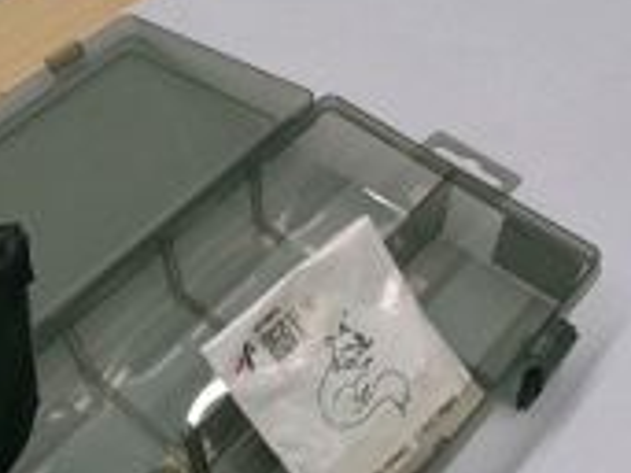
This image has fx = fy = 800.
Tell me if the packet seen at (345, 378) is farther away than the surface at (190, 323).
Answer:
No
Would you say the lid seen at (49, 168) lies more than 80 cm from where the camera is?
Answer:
No
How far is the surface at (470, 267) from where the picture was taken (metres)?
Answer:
0.335 m
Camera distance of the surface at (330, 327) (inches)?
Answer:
10.8 in
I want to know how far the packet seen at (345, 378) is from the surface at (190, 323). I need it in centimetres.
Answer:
7.7 cm
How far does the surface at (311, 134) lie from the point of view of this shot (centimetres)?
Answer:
34.7 cm
